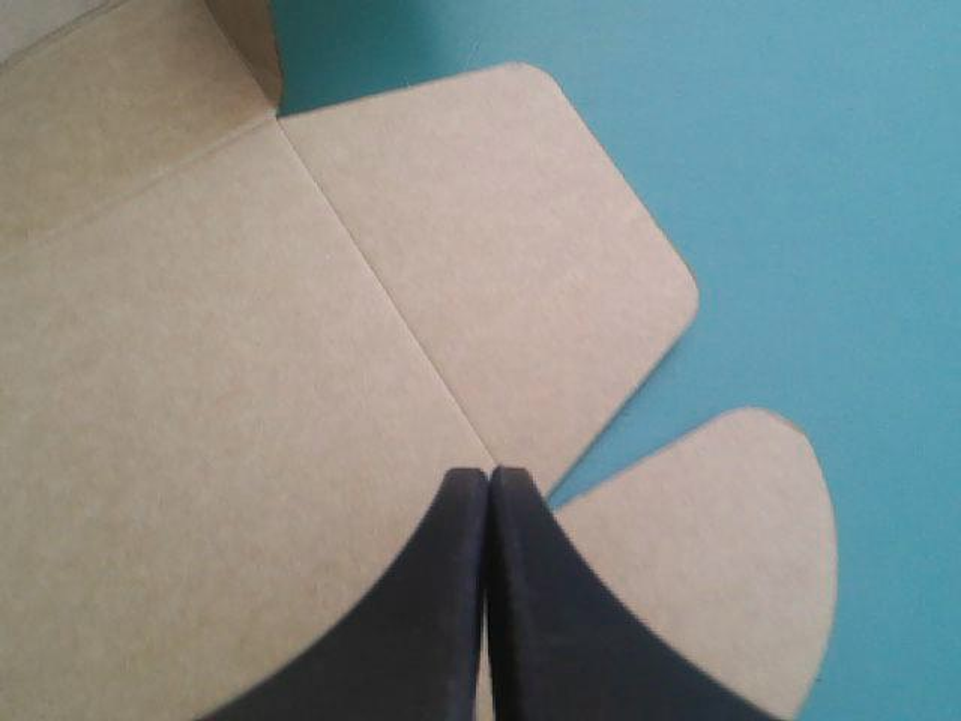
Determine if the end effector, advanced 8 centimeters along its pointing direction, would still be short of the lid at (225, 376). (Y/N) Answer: Y.
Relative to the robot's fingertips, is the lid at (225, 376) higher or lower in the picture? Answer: Higher.
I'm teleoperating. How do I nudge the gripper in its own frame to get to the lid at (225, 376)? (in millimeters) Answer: left 92, down 37 and forward 137
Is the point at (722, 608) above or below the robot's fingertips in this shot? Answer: Below.
